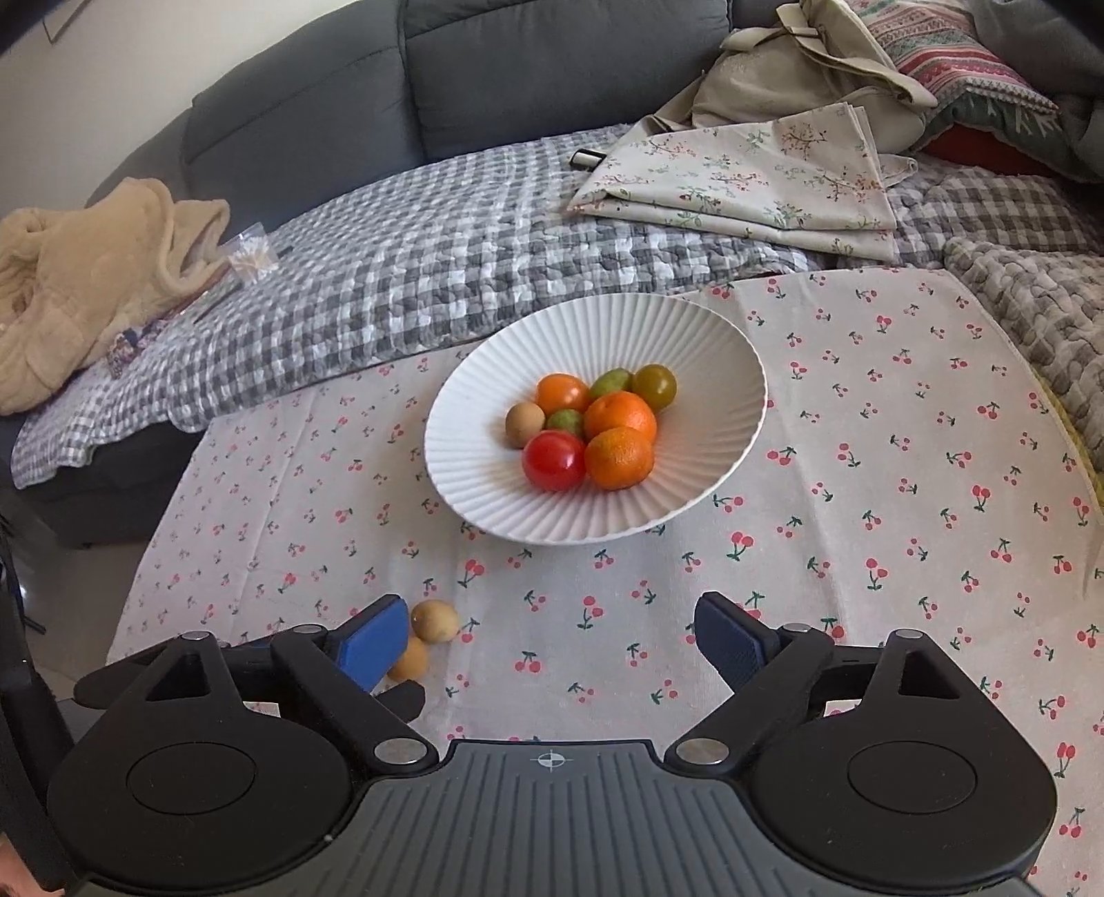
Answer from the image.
With the gripper camera view in mind, would the red tomato at column 554, row 459 be wider than 7.3 cm? Answer yes or no.
No
Find the white ribbed bowl at column 484, row 497 in the image. Is the cherry-print cloth at column 896, row 448 to the right or left of it?
right
Left or right: which way does the red tomato at column 554, row 459 travel to reach the cherry-print cloth at column 896, row 448 in this shot?
right
